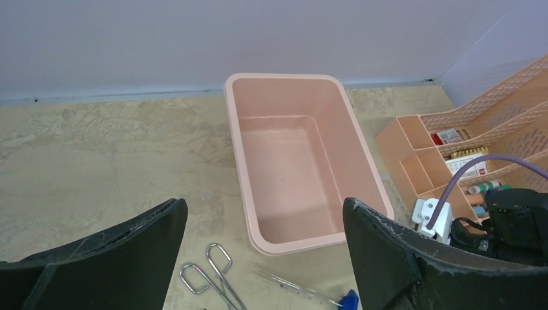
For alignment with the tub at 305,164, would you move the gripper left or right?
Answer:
right
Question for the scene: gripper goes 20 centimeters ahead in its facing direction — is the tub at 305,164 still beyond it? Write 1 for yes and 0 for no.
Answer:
1
